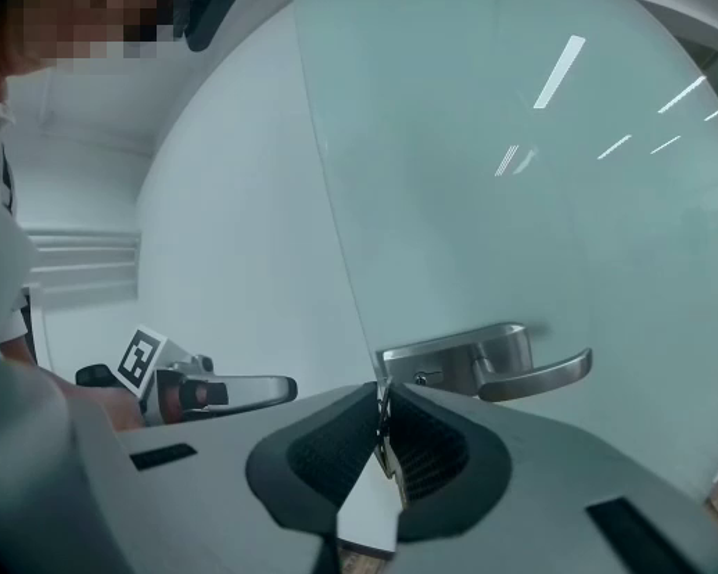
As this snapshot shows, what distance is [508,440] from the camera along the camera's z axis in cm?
4.4

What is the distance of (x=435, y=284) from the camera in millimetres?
226

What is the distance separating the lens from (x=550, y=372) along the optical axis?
0.118m

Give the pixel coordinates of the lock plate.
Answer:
[452, 363]

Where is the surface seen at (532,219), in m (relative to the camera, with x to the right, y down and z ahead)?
(0.200, -0.077, 0.187)

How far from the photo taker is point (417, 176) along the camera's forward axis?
23.3 cm

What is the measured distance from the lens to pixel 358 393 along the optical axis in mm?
94

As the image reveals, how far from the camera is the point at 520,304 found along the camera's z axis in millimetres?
196

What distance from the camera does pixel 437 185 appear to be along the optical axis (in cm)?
22.5

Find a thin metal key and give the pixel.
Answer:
(381,434)

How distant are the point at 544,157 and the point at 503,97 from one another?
0.104 metres

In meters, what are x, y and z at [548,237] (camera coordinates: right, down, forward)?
(0.216, -0.056, 0.181)

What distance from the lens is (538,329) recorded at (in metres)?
0.188

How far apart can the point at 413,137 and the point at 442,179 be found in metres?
0.076

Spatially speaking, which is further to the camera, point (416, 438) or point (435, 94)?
point (435, 94)

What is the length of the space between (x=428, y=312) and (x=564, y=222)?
7.78 inches

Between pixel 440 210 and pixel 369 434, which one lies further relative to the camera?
pixel 440 210

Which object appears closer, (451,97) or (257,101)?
(451,97)
